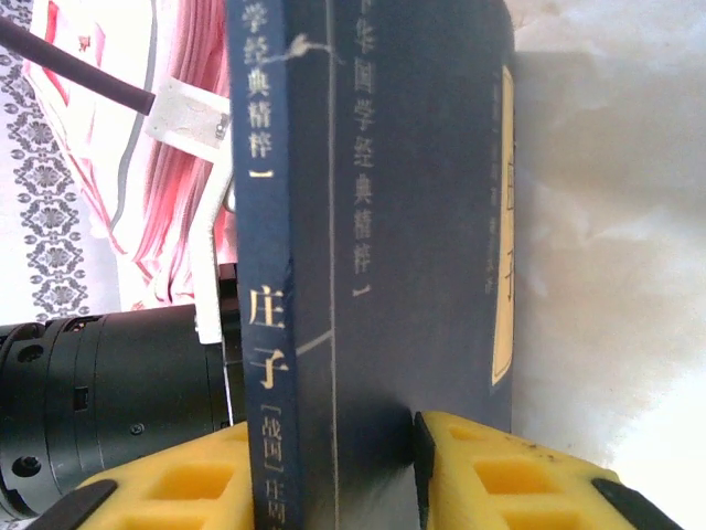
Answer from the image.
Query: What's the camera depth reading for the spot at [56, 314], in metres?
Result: Maybe 0.657 m.
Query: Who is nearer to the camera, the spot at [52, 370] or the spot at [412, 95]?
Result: It's the spot at [412, 95].
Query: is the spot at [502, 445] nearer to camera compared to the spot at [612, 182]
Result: yep
